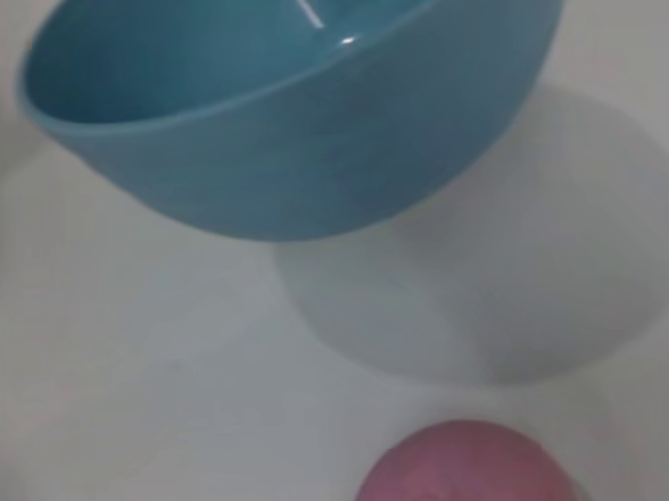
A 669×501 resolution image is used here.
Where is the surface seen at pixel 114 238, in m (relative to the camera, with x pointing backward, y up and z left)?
(-0.293, 0.005, 0.093)

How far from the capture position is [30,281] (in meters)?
0.29

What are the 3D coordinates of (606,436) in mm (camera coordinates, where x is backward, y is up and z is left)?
(-211, -57, -82)

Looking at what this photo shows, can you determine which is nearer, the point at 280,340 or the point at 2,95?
the point at 280,340

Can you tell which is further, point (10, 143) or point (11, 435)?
point (10, 143)

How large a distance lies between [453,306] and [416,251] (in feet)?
0.09

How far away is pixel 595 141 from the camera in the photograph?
276 mm

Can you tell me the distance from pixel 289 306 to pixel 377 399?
0.05 meters

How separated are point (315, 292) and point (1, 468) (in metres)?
0.12

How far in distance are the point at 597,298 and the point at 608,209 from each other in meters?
0.04

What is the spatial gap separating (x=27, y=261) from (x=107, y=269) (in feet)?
0.13

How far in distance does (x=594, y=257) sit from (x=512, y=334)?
0.140ft

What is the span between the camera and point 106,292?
0.28 m

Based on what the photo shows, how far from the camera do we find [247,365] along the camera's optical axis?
246 mm

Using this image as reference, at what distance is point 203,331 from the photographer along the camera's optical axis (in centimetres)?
25.8

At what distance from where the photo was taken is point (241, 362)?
247 millimetres

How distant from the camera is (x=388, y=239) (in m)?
0.27

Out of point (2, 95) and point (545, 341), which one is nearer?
point (545, 341)

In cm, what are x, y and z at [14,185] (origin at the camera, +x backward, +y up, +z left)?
(-32.3, 3.0, 14.9)

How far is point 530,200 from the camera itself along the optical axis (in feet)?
0.87

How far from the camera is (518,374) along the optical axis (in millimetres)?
226
